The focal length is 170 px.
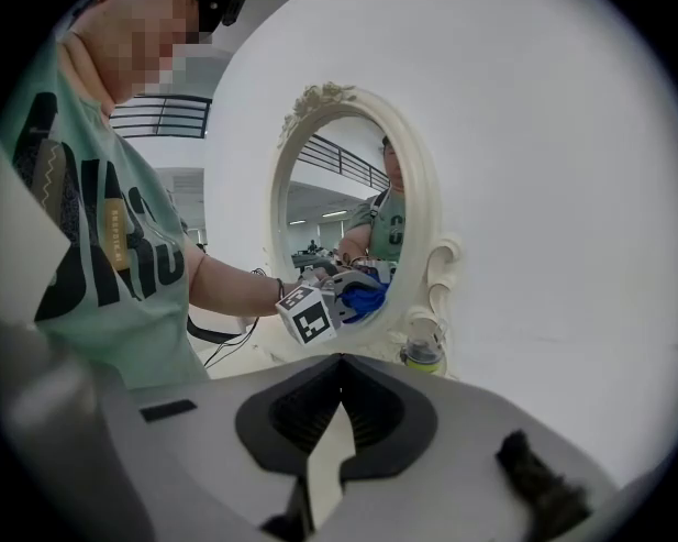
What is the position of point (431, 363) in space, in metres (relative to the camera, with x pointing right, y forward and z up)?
(0.139, 0.211, -0.139)

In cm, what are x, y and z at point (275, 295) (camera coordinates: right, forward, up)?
(-13.0, 32.5, -4.9)

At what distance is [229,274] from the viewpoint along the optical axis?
0.307 m

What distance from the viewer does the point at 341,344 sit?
0.428m

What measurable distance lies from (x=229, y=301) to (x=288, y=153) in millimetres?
467

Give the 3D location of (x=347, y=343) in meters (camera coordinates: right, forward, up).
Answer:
(0.023, 0.409, -0.189)

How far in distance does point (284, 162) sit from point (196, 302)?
47.6cm

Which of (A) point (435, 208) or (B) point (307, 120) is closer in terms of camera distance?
(A) point (435, 208)

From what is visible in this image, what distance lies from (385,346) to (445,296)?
0.581ft

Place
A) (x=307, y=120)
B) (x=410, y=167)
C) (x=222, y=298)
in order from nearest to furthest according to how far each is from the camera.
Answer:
1. (x=410, y=167)
2. (x=222, y=298)
3. (x=307, y=120)

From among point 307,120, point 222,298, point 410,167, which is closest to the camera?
point 410,167

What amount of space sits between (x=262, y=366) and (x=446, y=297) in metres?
0.572

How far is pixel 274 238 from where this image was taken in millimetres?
564

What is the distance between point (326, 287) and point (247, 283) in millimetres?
170

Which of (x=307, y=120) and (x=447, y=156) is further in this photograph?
(x=307, y=120)

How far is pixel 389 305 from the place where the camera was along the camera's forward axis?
0.309 m

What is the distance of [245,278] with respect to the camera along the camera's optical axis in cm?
31.6

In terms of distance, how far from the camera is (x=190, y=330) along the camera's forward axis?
617 millimetres

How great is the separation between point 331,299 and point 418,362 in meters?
0.168

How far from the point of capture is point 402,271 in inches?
10.95

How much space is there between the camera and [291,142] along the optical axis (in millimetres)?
426

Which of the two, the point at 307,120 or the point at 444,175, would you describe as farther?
the point at 307,120

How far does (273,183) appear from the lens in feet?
1.639
